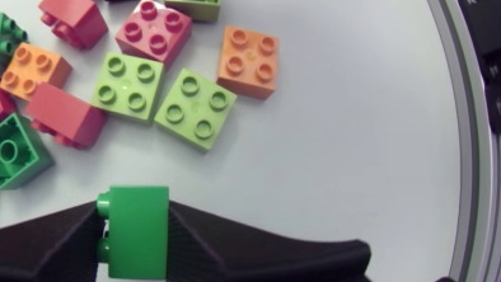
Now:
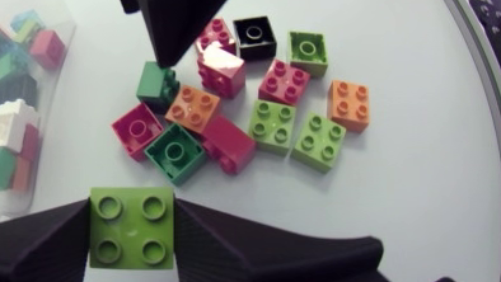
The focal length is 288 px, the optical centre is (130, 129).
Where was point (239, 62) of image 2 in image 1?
[89, 5]
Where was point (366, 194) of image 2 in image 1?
[265, 182]
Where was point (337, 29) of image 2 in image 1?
out of view
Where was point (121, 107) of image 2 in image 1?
out of view
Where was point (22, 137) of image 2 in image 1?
out of view
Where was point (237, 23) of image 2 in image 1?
out of view
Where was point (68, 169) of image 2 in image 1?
out of view
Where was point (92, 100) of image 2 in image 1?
out of view
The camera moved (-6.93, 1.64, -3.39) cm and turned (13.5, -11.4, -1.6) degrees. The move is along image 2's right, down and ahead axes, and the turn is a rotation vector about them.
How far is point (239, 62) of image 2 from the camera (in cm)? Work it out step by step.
Match in image 1: (89, 5)
Lens distortion: too large to triangulate
Depth by eye ≈ 19.4 cm
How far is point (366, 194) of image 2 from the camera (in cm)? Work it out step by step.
Match in image 1: (265, 182)
Lens distortion: too large to triangulate
Depth by eye ≈ 15.1 cm
